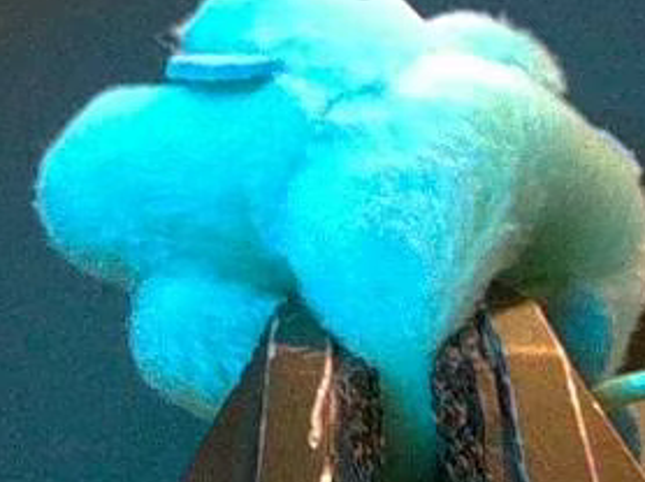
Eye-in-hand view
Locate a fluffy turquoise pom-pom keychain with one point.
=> (344, 179)
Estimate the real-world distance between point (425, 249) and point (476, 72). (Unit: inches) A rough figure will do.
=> Roughly 1 inch.
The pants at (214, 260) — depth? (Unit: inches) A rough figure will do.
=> No pants in view, so I can't say.
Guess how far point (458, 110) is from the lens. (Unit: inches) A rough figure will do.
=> About 4 inches from the camera.
